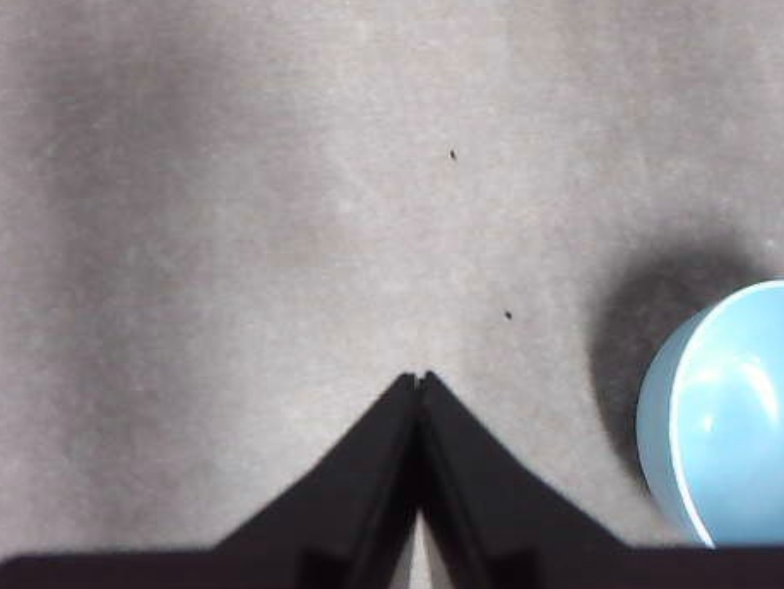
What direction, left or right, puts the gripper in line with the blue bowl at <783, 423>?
Right.
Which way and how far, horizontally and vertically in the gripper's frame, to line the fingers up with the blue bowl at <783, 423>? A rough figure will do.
Right: 6 inches, down: 5 inches.
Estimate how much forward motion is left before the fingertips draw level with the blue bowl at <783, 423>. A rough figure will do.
About 7 inches.
